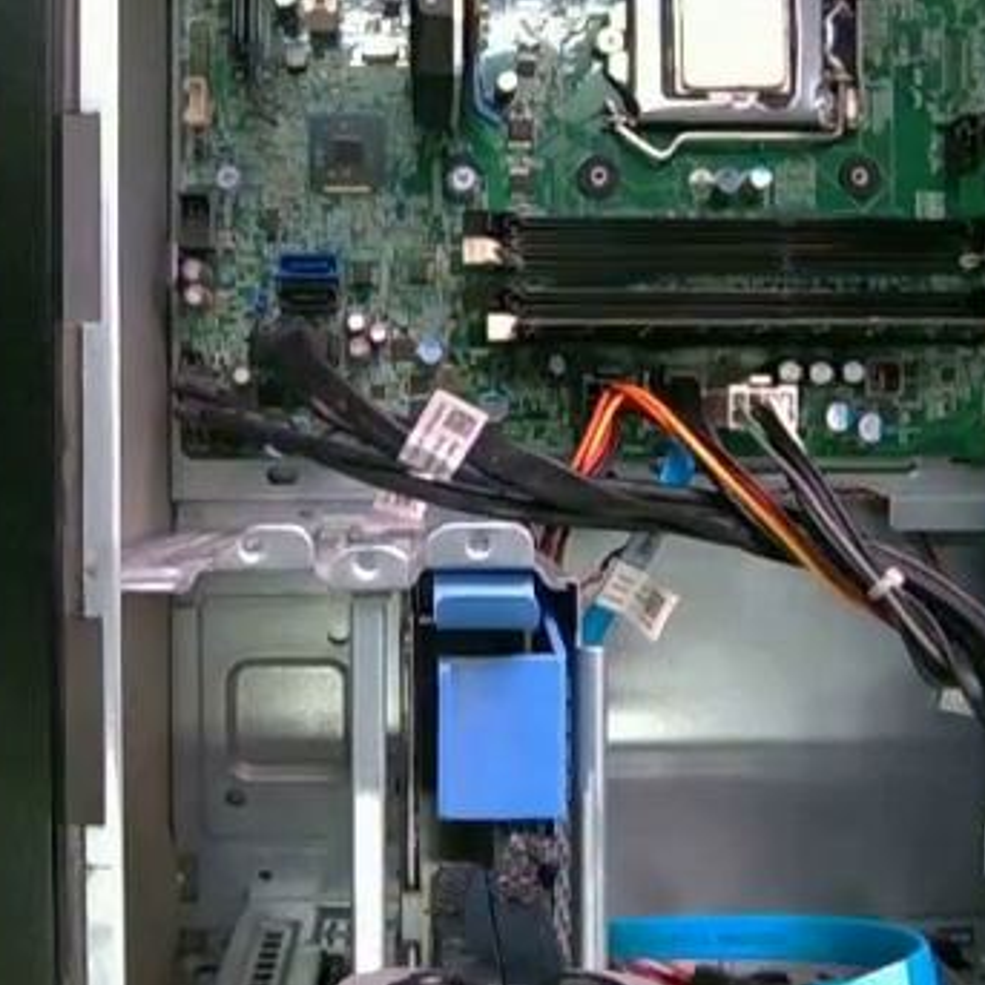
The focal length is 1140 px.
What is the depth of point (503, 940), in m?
0.145
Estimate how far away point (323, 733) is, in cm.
33.8
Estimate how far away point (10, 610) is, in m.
0.166
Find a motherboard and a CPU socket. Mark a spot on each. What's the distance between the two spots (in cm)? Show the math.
Motherboard: at (595, 76), depth ≈ 32.4 cm
CPU socket: at (722, 47), depth ≈ 31.9 cm
Gap across the image ≈ 3.6 cm
Depth gap = 32.4 - 31.9 = 0.5 cm
Distance = √(gap across the image² + depth gap²) = √(3.6² + 0.5²) = 3.6 cm
